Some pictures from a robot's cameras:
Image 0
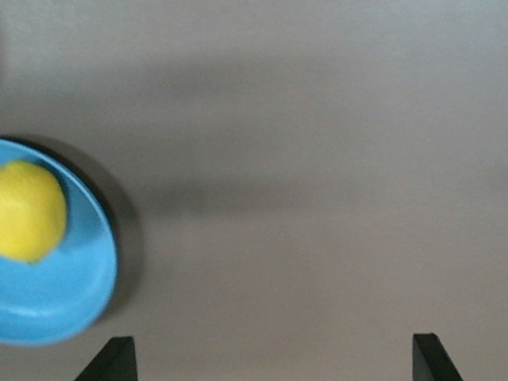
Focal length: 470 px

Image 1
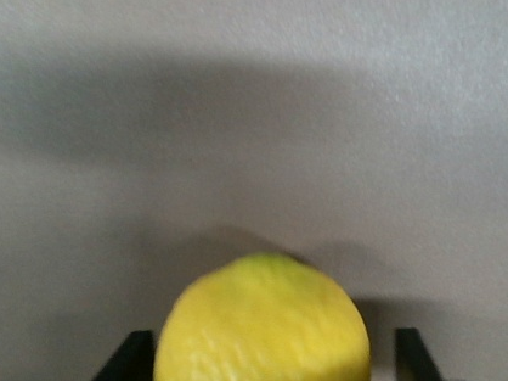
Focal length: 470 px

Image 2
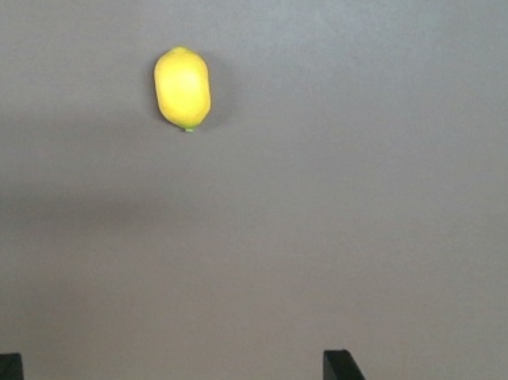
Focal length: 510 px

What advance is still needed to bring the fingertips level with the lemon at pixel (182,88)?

About 374mm

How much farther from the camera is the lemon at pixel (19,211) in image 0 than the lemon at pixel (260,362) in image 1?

251mm

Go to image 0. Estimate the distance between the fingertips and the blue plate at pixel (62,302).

About 346mm

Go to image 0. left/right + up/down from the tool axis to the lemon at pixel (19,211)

209mm left and 5mm up

